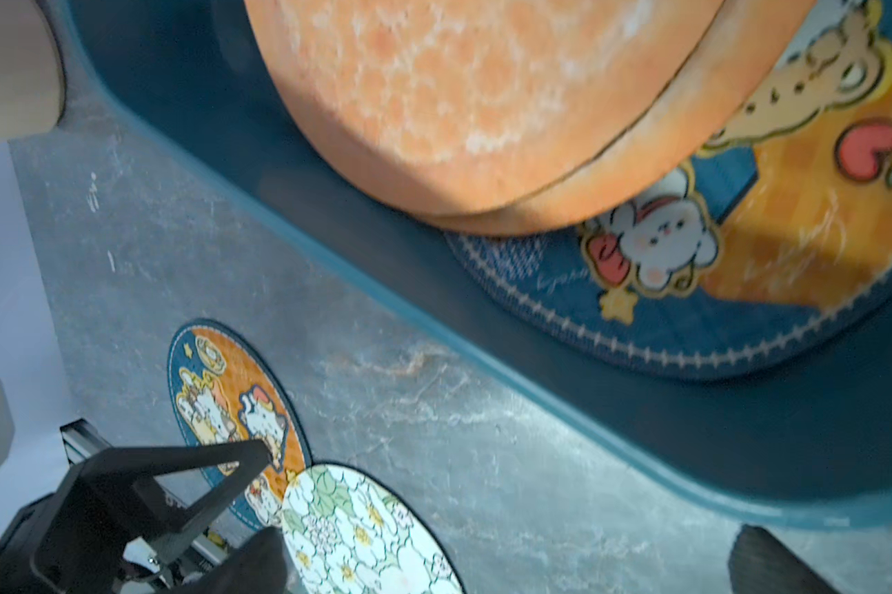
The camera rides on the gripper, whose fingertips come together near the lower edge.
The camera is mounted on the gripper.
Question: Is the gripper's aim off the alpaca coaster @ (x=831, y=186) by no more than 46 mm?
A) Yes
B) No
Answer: B) No

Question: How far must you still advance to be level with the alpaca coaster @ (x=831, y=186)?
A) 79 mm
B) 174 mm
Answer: A) 79 mm

